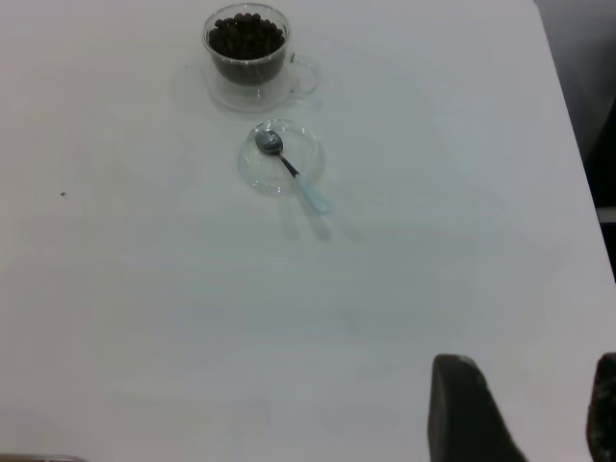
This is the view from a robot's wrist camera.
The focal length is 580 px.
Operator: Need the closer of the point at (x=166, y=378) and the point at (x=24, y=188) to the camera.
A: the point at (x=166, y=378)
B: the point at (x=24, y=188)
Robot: A: the point at (x=166, y=378)
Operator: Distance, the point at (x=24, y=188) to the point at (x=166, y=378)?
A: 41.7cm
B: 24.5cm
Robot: B: 24.5cm
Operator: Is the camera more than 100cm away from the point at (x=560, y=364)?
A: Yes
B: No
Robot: B: No
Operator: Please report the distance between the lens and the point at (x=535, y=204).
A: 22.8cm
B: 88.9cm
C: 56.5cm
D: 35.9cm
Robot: C: 56.5cm
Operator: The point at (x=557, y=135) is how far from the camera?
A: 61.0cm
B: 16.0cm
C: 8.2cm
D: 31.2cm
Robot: A: 61.0cm
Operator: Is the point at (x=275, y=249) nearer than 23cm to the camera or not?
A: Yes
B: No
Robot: B: No
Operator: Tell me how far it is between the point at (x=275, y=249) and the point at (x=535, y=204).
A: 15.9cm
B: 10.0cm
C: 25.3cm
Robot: C: 25.3cm
